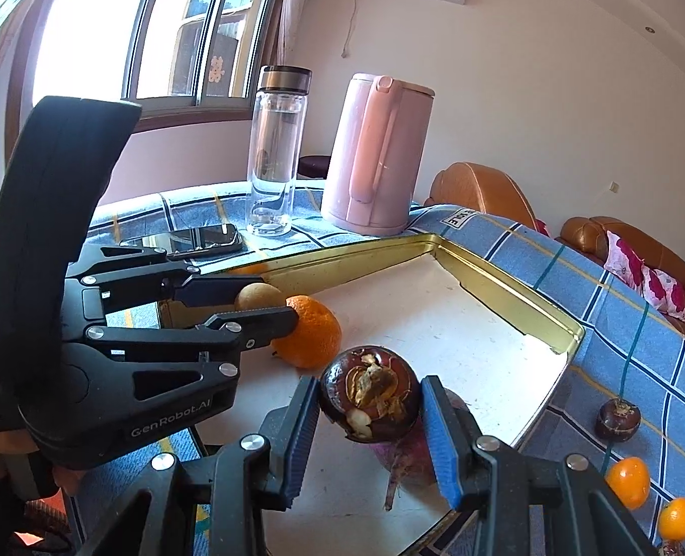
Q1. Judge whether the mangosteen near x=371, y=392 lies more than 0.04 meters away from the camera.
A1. yes

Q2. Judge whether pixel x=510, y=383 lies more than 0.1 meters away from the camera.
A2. yes

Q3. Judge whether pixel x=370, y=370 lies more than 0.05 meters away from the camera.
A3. yes

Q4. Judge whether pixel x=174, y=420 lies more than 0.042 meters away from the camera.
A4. yes

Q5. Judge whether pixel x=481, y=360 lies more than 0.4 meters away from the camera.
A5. no

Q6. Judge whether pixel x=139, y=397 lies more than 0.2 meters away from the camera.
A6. no

